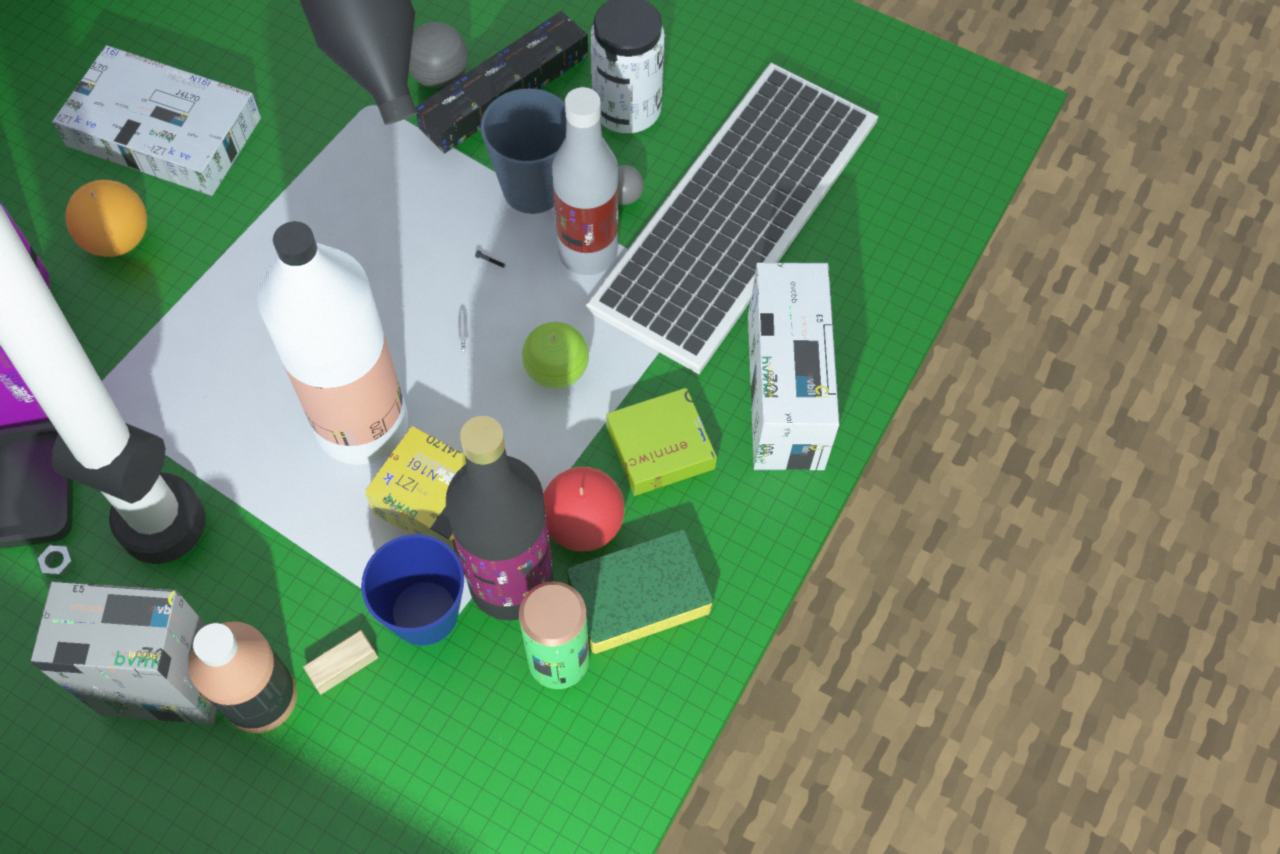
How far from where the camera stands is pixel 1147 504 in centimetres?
215.1

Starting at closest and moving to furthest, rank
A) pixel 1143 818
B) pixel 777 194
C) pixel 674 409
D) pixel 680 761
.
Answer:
pixel 680 761, pixel 674 409, pixel 777 194, pixel 1143 818

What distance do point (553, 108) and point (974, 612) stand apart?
42.28 inches

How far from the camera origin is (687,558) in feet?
4.052

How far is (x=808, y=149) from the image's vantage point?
145.0 centimetres

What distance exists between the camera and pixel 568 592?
1.116m

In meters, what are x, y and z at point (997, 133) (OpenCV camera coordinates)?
(0.376, -0.309, 1.485)

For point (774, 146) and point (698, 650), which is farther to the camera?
point (774, 146)

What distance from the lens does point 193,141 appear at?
141.4 centimetres

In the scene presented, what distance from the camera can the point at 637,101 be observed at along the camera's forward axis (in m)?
1.427

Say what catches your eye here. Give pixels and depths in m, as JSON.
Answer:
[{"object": "jar", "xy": [627, 64], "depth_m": 1.374}]

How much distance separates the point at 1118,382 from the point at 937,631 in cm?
52.6

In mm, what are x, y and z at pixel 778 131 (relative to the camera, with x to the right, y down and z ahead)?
(143, -306, 1460)

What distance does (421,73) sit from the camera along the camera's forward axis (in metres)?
1.457

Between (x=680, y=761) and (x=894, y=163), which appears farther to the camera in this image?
(x=894, y=163)

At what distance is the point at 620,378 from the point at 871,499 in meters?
0.894

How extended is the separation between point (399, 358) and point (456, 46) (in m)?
0.343

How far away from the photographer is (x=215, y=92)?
1441mm
